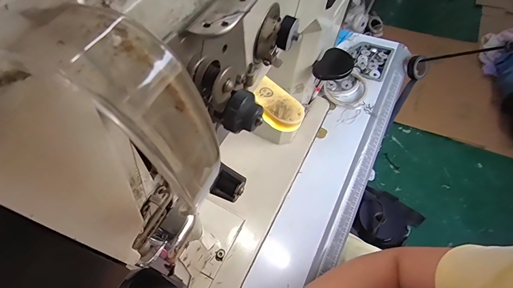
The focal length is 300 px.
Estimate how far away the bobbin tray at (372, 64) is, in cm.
67.8
